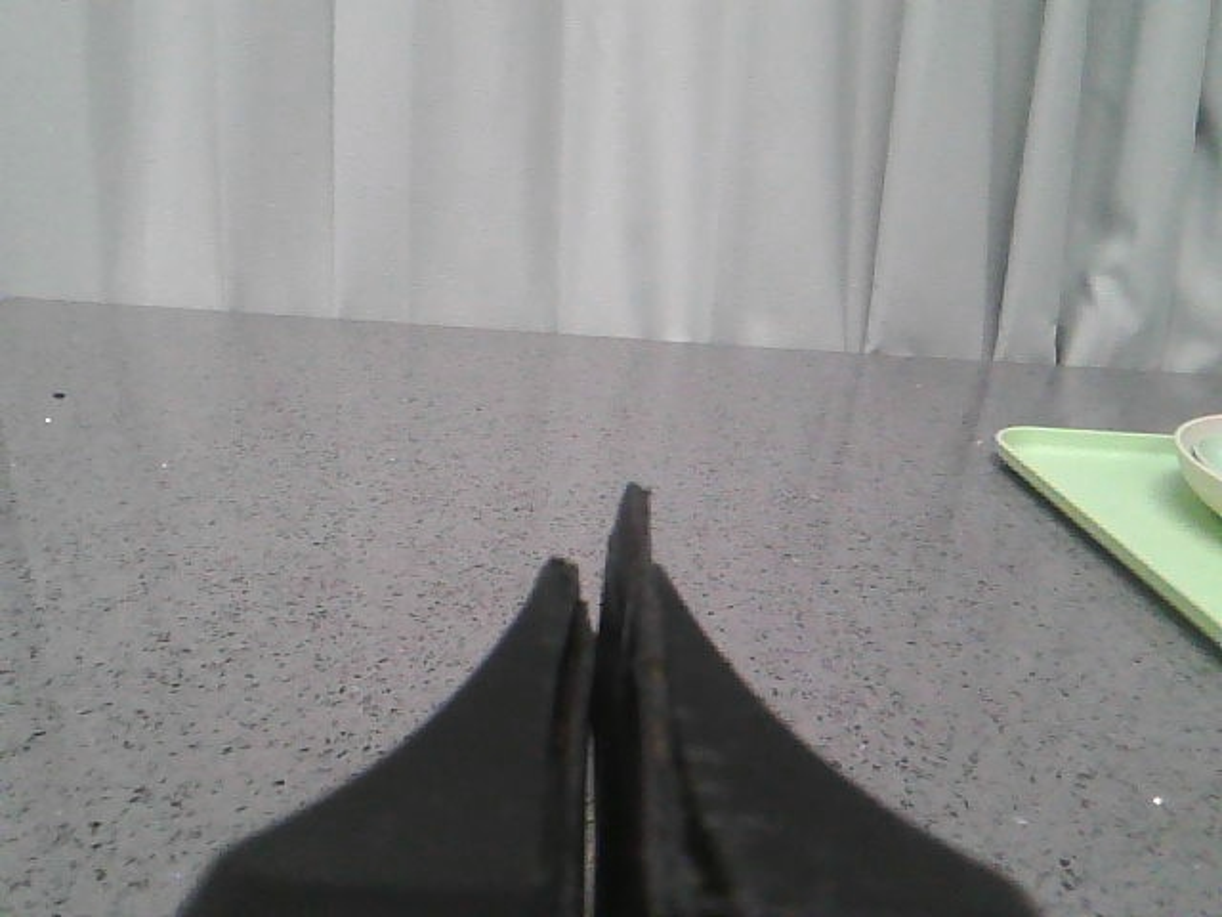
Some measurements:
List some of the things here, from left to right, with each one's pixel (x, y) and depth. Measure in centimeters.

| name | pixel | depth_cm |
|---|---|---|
| white curtain | [1032, 180] | 74.1 |
| green cutting board | [1129, 491] | 49.3 |

